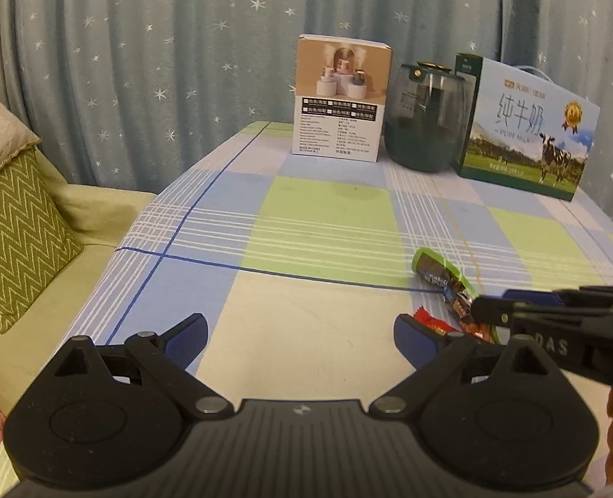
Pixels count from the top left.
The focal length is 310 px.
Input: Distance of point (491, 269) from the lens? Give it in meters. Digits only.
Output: 0.273
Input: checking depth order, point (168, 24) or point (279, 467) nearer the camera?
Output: point (279, 467)
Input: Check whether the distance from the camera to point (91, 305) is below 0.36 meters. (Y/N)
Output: Y.
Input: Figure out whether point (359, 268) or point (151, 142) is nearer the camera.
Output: point (359, 268)
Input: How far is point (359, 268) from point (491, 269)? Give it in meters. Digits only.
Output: 0.144
